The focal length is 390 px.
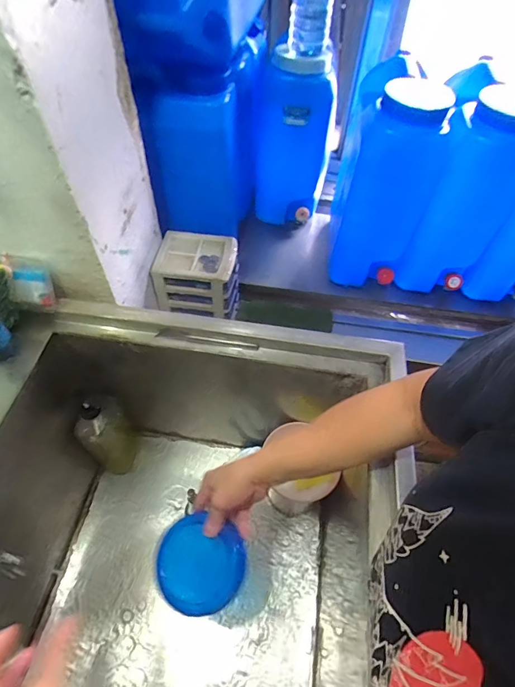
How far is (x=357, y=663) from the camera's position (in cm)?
72.4

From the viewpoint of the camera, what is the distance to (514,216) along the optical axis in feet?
2.789

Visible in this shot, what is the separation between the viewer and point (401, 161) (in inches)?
31.75

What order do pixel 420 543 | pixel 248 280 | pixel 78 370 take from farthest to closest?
pixel 248 280, pixel 78 370, pixel 420 543

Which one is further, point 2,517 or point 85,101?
point 2,517

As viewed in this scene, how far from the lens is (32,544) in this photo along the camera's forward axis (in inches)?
31.78

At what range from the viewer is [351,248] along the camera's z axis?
993mm

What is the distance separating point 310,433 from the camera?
1.554 feet

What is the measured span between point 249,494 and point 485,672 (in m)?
0.324

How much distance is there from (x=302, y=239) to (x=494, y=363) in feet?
3.013

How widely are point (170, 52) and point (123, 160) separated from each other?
0.258 metres

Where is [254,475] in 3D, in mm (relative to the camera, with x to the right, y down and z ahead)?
(-4, 165, 494)

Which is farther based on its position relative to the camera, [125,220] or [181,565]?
[125,220]

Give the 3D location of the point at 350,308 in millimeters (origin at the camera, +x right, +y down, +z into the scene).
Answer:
(276, -103, 1171)

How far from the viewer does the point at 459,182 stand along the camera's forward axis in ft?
2.696

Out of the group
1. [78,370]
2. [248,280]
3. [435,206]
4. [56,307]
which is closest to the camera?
[56,307]

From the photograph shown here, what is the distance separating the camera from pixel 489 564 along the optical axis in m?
0.240

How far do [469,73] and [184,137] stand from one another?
691 mm

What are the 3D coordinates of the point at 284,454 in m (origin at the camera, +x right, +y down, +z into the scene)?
(0.033, 0.137, 0.484)

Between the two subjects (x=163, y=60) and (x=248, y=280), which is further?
(x=248, y=280)

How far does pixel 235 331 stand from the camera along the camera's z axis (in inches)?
24.92

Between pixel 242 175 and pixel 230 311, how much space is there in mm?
368

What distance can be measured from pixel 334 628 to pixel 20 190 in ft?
2.974
